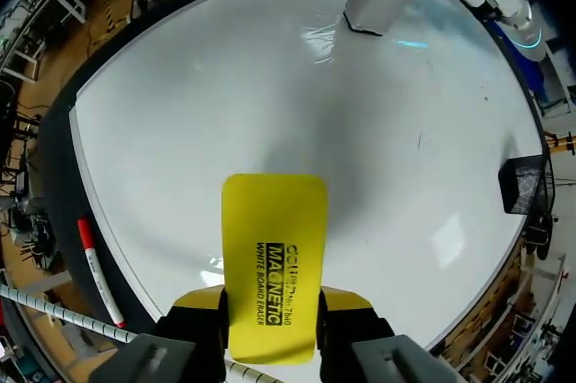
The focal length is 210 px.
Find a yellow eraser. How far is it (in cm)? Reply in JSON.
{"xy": [274, 213], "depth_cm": 10.0}
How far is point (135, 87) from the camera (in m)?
0.179
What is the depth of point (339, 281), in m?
0.179
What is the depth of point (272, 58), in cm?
17.8
